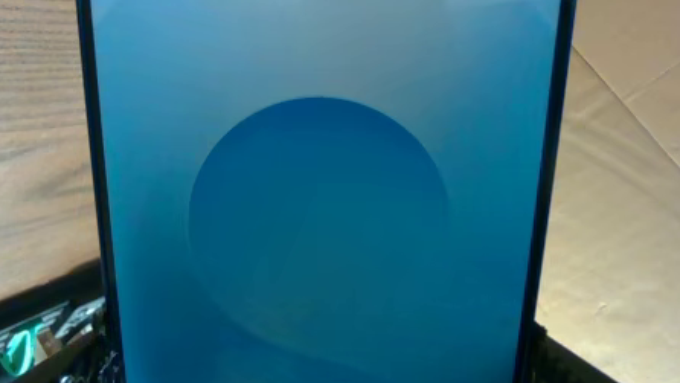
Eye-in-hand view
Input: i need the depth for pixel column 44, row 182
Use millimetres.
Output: 256mm
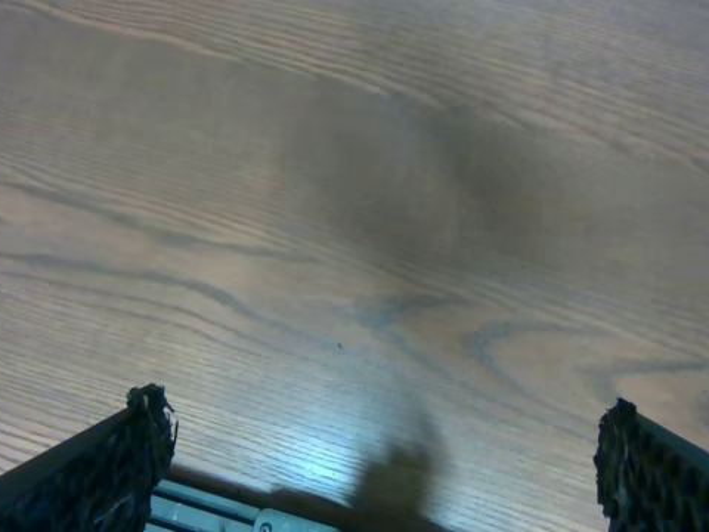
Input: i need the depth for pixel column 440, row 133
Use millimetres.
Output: 463mm
